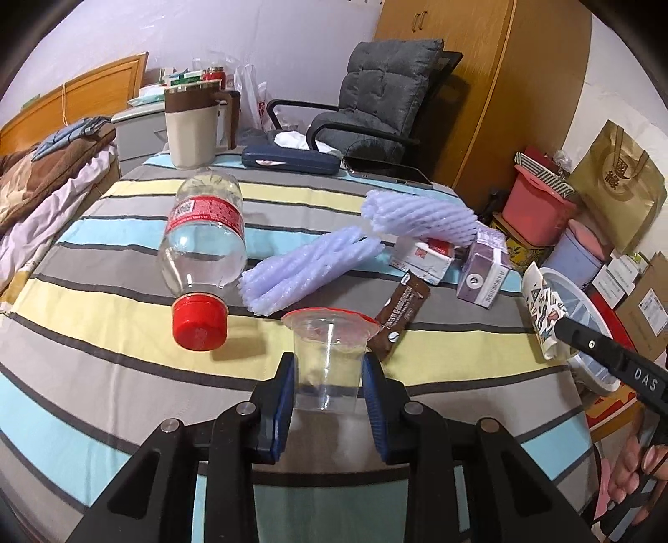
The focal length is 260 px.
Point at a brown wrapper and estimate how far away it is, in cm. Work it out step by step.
Position in the image: (401, 318)
Endpoints: (382, 308), (409, 325)
Span in pixels = sqrt((409 - 382)^2 + (325 - 308)^2) = 32 px
Physical span ≈ 2.3 cm
Distance = focal length * physical span / span in pixels = 260 * 2.3 / 32 = 18.7 cm
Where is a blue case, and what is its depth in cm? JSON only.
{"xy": [290, 161], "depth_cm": 33.2}
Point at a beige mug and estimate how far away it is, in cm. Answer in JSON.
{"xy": [190, 125], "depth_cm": 25.9}
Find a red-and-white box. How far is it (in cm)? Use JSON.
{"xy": [426, 255], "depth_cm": 20.7}
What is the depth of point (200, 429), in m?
0.071
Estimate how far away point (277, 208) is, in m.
0.262
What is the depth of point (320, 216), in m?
0.267
